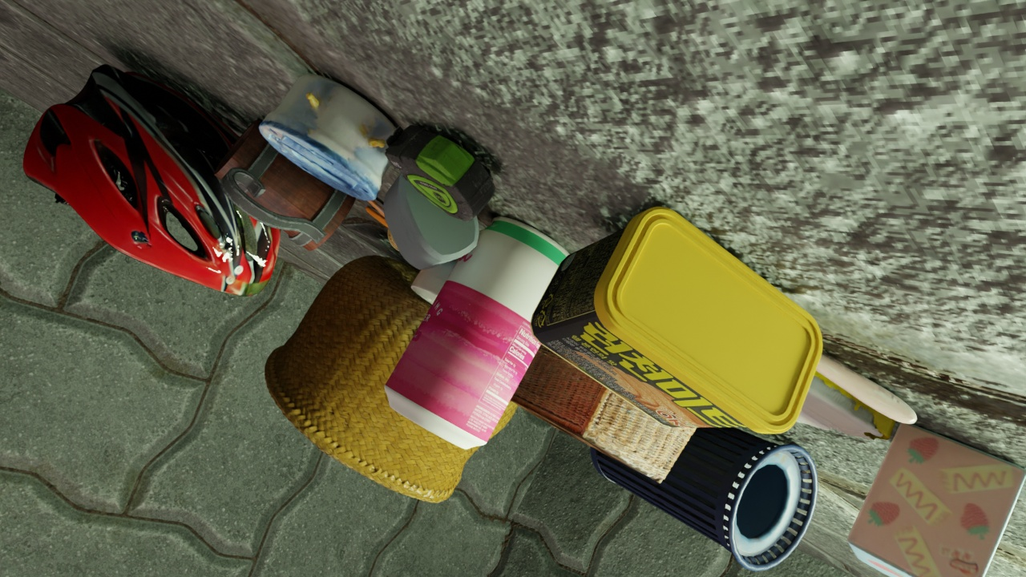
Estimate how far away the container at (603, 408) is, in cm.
69.6
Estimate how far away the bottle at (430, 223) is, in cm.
57.9
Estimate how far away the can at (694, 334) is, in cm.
42.3
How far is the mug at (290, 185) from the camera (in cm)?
69.0
